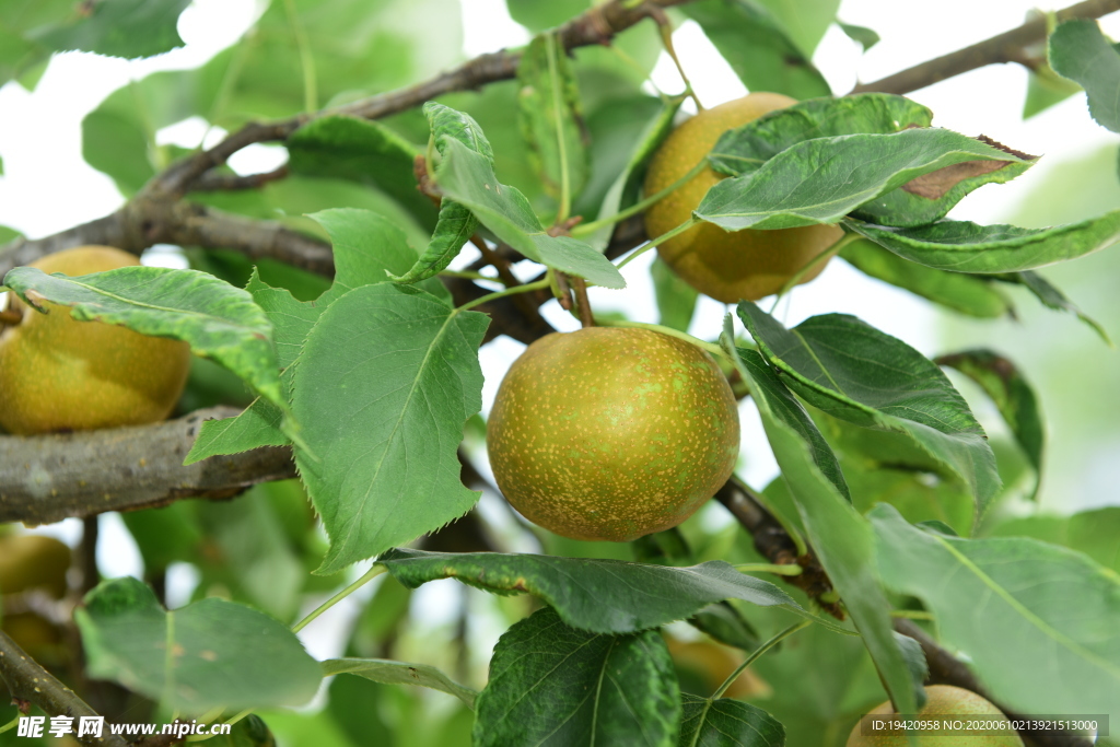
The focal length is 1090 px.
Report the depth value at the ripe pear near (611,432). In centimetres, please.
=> 31.3 cm.
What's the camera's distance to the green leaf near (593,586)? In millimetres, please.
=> 309 mm.
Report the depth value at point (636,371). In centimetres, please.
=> 31.9 cm.
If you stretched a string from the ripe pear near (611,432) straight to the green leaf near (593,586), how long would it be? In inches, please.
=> 1.7 in.
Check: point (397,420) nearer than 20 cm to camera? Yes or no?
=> No.
